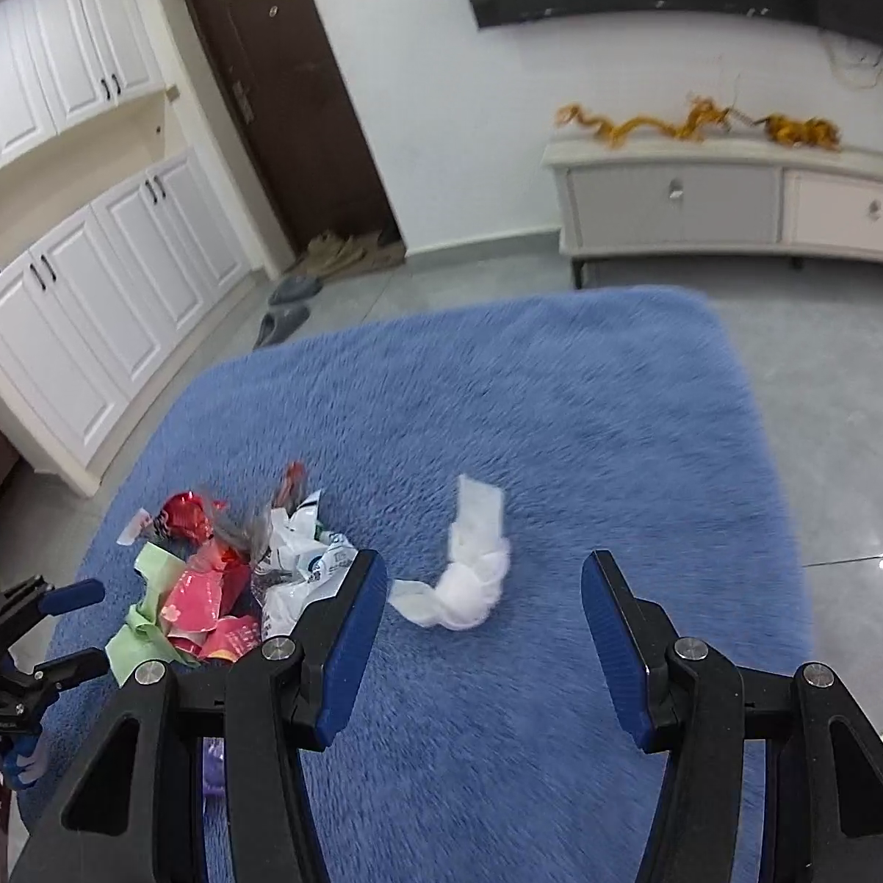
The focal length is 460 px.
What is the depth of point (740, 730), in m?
0.051
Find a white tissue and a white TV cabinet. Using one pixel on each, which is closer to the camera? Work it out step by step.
White tissue: at (474, 583), depth ≈ 19.3 cm
White TV cabinet: at (768, 200), depth ≈ 89.3 cm
Comparison: 19.3 < 89.3
Closer to the camera: white tissue
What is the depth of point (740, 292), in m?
1.075
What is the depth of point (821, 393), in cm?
78.0
